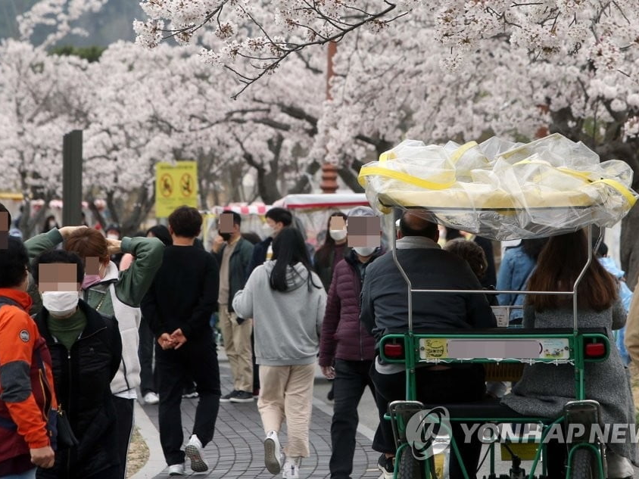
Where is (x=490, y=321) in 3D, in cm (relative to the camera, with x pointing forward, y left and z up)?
(1190, -87, -42)

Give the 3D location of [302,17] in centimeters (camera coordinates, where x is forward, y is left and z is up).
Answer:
(1716, 12, 163)

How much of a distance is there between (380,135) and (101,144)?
2628 cm

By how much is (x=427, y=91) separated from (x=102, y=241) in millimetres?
29403

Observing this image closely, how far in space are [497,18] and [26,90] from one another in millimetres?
59248

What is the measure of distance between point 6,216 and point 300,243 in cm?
581

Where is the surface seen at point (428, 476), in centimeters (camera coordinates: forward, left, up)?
(1143, -53, -116)

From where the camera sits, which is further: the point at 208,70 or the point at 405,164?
the point at 208,70

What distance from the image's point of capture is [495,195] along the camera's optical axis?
36.7ft

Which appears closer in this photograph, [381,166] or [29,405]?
[29,405]

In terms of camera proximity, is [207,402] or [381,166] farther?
[207,402]

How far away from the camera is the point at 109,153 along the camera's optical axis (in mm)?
71763

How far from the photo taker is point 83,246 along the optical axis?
42.5 ft

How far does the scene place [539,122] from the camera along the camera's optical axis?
36.7 meters

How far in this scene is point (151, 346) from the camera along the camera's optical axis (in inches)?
1029

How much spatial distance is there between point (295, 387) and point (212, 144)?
46841 millimetres

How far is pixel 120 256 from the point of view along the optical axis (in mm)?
29574

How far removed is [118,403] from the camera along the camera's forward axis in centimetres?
1290

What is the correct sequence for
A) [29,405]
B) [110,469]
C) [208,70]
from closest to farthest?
1. [29,405]
2. [110,469]
3. [208,70]

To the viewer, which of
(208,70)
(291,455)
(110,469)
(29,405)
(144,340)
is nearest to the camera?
(29,405)

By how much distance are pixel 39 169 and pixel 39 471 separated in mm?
61770

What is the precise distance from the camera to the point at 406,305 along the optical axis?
1176cm

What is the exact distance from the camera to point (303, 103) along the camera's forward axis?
55.7m
